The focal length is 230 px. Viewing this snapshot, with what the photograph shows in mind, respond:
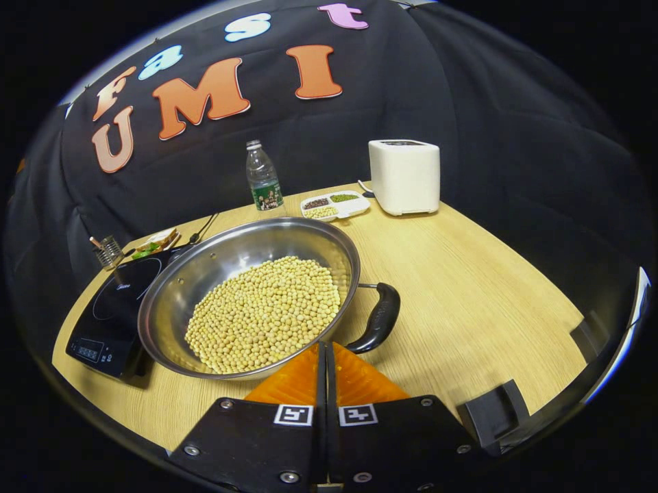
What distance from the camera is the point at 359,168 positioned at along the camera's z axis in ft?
2.325

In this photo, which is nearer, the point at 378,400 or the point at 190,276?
the point at 378,400

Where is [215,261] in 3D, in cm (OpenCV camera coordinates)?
(-16.9, 2.4, 29.7)

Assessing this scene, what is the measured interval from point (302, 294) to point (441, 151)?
2.364 ft

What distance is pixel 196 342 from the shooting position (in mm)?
193

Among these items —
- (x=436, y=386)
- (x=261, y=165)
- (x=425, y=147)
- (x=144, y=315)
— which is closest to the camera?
(x=436, y=386)

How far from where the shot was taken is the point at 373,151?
1.413 ft

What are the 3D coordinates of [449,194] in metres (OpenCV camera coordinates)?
(0.447, -0.222, 0.704)

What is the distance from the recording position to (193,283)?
0.269 metres

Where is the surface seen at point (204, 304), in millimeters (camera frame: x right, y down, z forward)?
(-166, 87, 251)

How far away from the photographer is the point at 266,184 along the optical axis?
38.8 centimetres

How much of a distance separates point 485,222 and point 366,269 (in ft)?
2.135

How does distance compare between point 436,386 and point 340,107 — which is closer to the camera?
point 436,386

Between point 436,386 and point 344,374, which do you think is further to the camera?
point 436,386

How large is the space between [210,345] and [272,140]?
2.187 feet

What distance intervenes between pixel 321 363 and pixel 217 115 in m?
0.766

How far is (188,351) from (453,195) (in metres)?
0.882

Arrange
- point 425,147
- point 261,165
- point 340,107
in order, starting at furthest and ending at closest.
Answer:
point 340,107 > point 261,165 > point 425,147

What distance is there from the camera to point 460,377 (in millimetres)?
131

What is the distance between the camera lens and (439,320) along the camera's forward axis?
194 mm

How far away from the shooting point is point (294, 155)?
2.151ft

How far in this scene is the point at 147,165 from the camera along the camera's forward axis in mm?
523

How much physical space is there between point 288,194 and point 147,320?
2.054 feet
